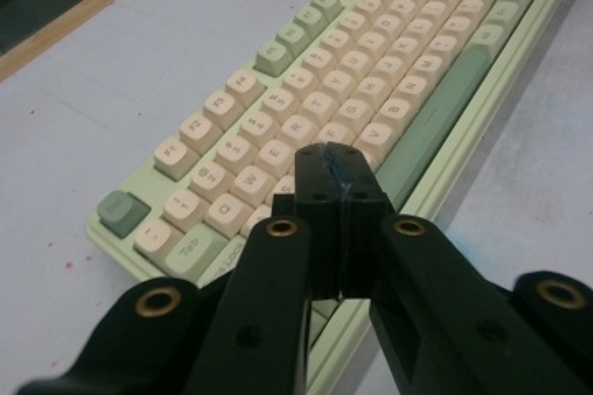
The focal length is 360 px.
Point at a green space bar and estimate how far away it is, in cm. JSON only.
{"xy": [399, 173], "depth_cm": 16.4}
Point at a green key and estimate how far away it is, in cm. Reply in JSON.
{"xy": [122, 209], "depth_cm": 16.9}
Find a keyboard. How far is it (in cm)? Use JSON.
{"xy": [379, 76], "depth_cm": 19.9}
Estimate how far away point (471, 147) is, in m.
0.183
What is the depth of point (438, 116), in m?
0.176
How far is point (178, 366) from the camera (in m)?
0.055
